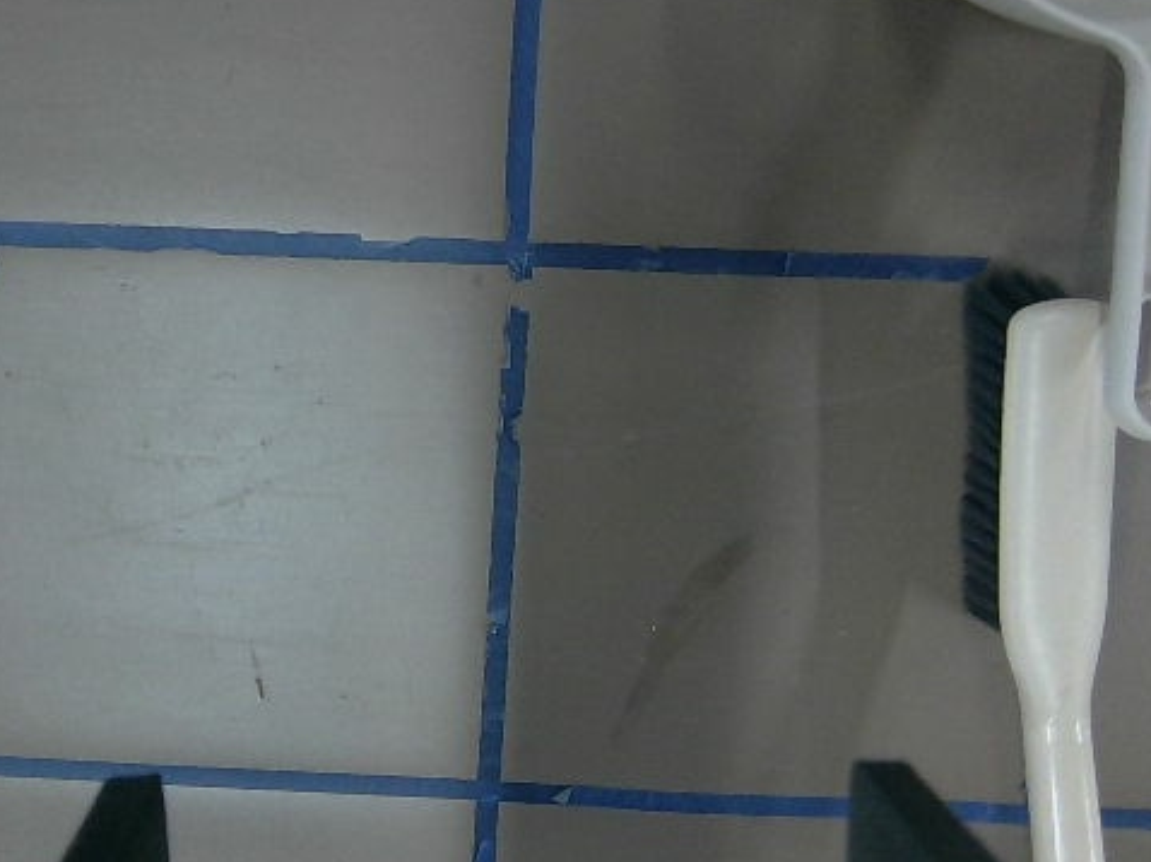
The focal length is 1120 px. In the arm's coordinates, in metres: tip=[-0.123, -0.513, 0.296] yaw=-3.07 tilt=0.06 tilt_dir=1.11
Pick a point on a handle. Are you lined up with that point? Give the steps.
Handle: pixel (1060, 434)
Spot straight below the gripper: (474, 407)
Error right in the image ≈ 0.208 m
Error up in the image ≈ -0.003 m
Image right, in the arm's axes = (cos(yaw), sin(yaw)) = (cos(-3.07), sin(-3.07)) = (-0.997, -0.072)
Image up, in the arm's axes = (-sin(yaw), cos(yaw)) = (0.072, -0.997)
Move = error right · image right + error up · image up = 0.208 · (-0.997, -0.072) + (-0.003) · (0.072, -0.997) = (-0.208, -0.012) m
Target = tip + move = (-0.123, -0.513) + (-0.208, -0.012) = (-0.331, -0.525) m
Length of the move = √((-0.208)² + (-0.012)²) = 0.208 m
Lined up (within 0.02 m)? 0.208 ≥ 0.02, so no
